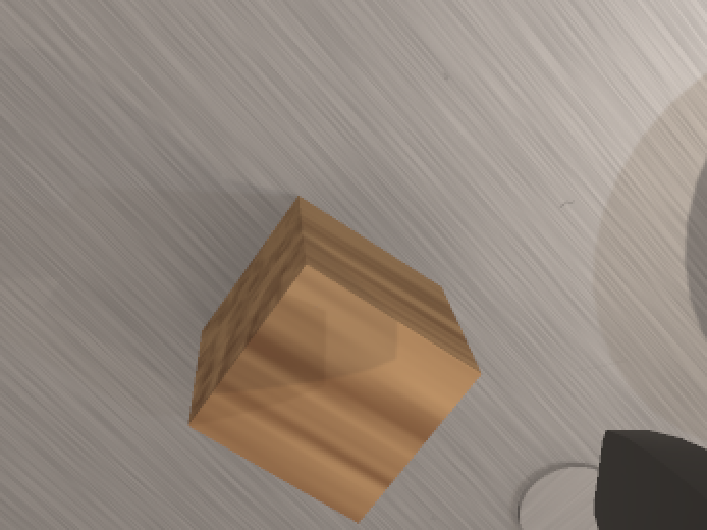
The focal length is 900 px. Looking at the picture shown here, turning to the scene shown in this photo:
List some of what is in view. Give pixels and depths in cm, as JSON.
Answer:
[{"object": "coin", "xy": [561, 510], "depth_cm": 22.5}, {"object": "block", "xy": [329, 361], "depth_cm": 16.3}]

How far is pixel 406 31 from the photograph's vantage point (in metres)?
0.180

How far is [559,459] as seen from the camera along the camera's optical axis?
22.2 cm

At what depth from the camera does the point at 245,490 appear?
0.218 metres

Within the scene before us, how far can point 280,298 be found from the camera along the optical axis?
159mm

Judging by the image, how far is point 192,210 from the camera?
0.190 m

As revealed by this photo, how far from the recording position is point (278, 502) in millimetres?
220

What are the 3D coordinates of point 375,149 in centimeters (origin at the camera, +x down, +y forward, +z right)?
(-2.4, 18.9, 0.5)

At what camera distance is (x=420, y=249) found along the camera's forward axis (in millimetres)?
198

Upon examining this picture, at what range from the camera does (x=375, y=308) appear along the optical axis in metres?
0.160

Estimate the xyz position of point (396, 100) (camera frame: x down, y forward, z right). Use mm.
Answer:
(-34, 185, 9)
